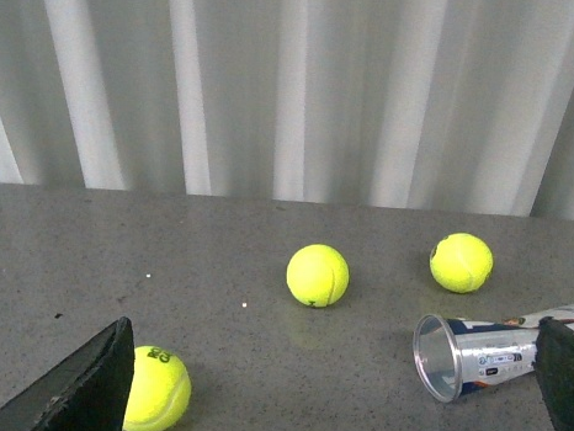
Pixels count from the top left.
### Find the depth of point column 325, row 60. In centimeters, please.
65.1 centimeters

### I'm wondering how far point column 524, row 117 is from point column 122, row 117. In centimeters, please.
56.4 centimeters

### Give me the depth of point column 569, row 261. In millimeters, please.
651 millimeters

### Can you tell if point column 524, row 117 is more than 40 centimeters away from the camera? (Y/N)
Y

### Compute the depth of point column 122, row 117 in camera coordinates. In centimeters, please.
70.9 centimeters

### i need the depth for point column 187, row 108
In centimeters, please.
68.7 centimeters

